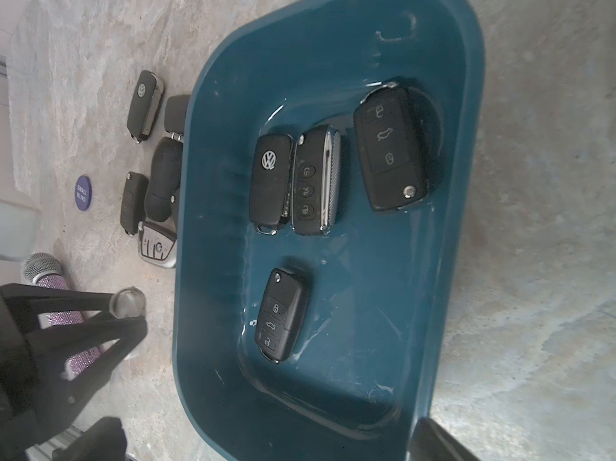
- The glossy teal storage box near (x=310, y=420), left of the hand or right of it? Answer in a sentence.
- I'd say right.
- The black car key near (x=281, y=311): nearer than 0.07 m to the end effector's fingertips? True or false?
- false
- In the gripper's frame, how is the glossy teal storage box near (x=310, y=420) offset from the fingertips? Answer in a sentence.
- You'd move 0.033 m to the right, 0.109 m down and 0.085 m forward.
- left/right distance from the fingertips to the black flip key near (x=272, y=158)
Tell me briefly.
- Just about 0.004 m to the right.
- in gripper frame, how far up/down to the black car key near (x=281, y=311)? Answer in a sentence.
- The TCP, moving up or down in the end effector's frame to center on the black car key near (x=281, y=311), needs to go 0.043 m down.
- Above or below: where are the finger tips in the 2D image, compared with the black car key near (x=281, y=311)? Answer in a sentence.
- In the 2D image, the finger tips are below the black car key near (x=281, y=311).
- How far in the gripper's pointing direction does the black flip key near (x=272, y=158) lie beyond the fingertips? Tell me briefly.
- 0.164 m in the pointing direction.
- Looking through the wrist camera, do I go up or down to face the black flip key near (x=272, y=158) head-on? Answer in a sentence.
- I'd say up.
